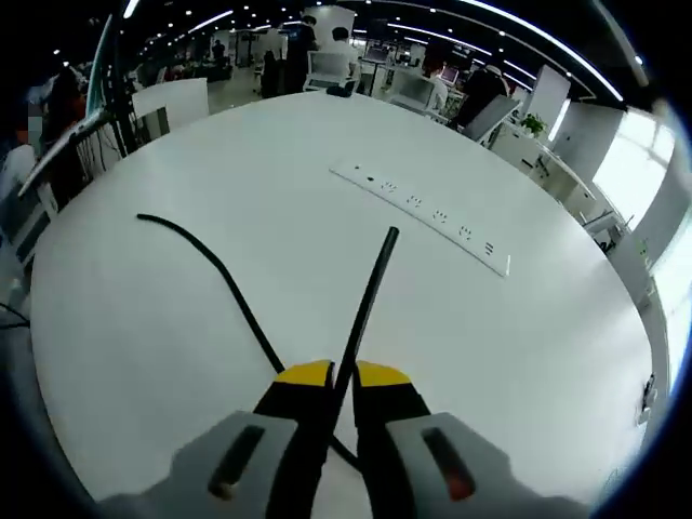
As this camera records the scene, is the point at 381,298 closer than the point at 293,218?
Yes

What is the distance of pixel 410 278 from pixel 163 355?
23.2 cm

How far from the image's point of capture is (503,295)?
0.220 meters

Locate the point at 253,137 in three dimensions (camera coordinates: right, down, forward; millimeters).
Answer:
(-174, -236, 360)

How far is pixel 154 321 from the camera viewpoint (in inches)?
5.61

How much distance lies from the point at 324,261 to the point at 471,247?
18.7cm

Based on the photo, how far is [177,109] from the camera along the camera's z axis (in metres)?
1.048

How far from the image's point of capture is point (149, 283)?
0.161 meters

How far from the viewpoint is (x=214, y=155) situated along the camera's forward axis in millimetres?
309

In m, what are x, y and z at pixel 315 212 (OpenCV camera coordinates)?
(-0.034, -0.057, 0.250)

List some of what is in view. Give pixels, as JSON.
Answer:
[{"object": "black cable", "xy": [368, 297]}]

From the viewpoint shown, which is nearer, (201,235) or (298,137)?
(201,235)

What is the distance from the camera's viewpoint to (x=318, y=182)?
0.945 ft

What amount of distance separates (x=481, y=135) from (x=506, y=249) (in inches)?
28.38

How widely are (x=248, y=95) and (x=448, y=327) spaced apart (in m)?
4.542

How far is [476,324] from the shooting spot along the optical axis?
0.630 ft

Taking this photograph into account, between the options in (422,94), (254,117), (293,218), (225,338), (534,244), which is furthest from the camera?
(422,94)

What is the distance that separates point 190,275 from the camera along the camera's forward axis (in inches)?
6.99
